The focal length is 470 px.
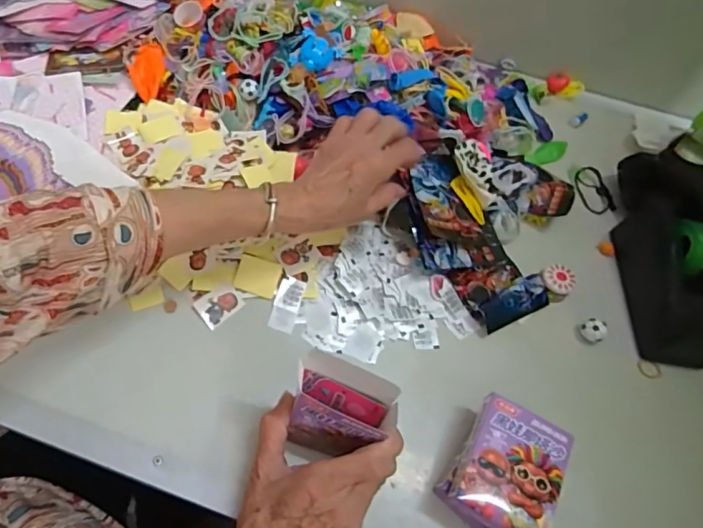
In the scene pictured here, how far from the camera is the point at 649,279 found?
0.513 metres

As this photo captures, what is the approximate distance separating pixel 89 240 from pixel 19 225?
4.3 cm

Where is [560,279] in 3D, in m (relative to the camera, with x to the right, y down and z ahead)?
(0.199, 0.015, 0.496)

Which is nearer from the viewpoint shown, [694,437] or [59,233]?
[59,233]

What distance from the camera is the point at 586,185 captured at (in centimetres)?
58.7

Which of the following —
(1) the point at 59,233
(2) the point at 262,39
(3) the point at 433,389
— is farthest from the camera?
(2) the point at 262,39

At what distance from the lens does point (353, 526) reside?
32.9 centimetres

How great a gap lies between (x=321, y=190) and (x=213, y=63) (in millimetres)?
269

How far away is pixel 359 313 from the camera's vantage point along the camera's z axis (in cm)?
45.3

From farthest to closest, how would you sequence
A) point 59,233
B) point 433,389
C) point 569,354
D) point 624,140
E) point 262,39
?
point 624,140 → point 262,39 → point 569,354 → point 433,389 → point 59,233

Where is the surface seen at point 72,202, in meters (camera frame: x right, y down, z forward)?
(-0.191, -0.042, 0.300)

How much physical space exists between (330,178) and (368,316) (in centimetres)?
13.6

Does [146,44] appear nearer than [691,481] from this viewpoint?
No

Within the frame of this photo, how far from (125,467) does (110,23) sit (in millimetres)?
500

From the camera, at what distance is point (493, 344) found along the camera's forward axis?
0.472 meters

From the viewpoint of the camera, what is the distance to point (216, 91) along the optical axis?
1.751 ft

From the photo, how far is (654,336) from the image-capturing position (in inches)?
19.43

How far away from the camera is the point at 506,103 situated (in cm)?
60.6

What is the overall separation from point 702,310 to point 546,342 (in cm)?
13.7

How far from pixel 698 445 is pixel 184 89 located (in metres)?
0.627

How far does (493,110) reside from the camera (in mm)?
613

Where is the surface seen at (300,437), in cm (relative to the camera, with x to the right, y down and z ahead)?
(-4.3, 13.6, 37.1)

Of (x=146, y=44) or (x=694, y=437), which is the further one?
(x=146, y=44)
